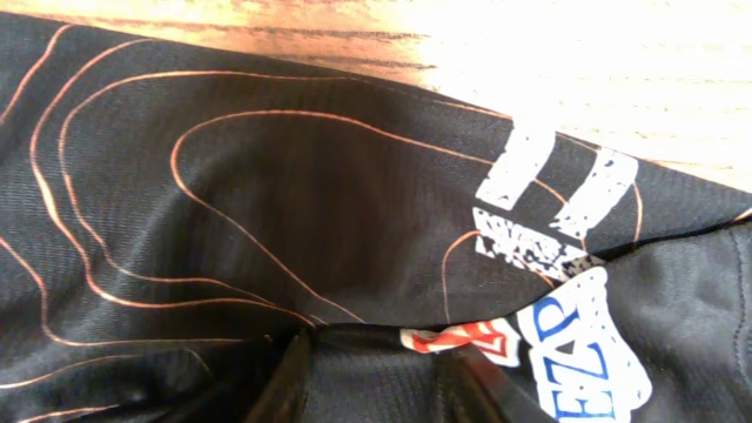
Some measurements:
(1) Sideways distance, fingertips to the garment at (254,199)?
Solution: 0.03 m left.
(2) Advance the TCP 0.03 m along its approach direction: would it remain short of the garment? Answer yes or no.
Solution: No.
(3) Should the arm shift up or down, in the image from its camera, to be aimed at the garment?
Solution: Up.
